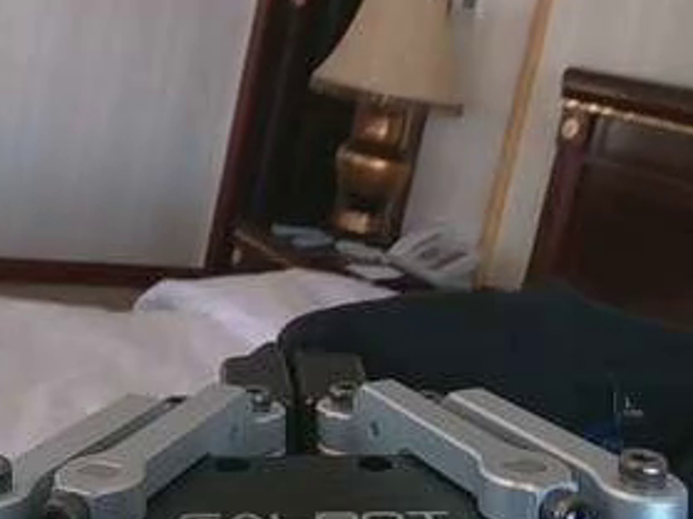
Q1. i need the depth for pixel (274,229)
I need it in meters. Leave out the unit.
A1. 2.67

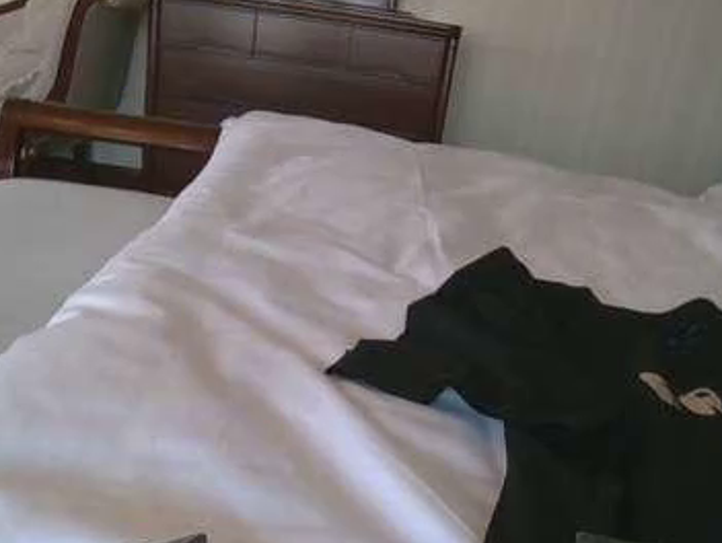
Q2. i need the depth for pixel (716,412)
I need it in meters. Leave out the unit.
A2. 0.52

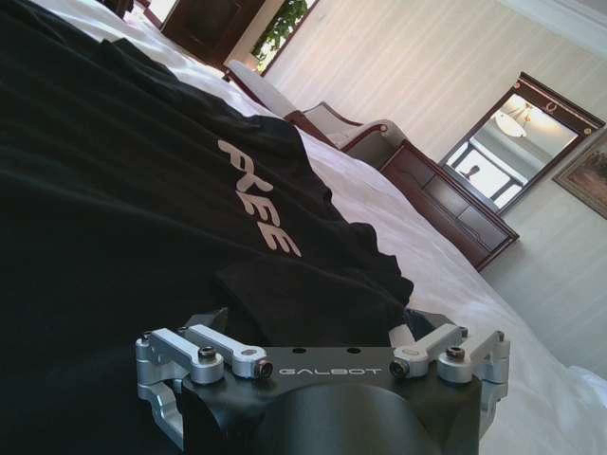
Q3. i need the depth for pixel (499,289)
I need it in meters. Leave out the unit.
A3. 3.03

